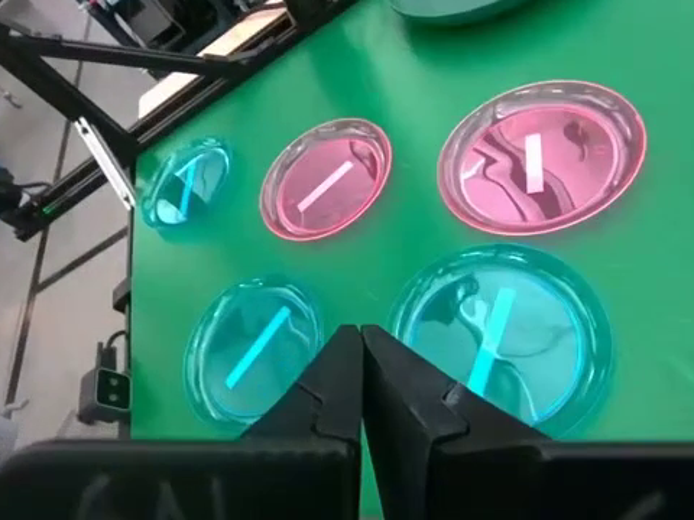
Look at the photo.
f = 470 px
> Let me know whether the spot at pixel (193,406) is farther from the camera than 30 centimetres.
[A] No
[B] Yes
[B]
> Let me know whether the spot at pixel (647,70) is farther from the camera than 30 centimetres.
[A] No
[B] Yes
[B]
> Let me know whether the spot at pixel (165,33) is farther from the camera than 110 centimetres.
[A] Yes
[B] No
[A]
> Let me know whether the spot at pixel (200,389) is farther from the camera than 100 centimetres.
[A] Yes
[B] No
[B]
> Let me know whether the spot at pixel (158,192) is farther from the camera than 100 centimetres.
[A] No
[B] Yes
[A]
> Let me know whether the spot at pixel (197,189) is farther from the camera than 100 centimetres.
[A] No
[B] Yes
[A]
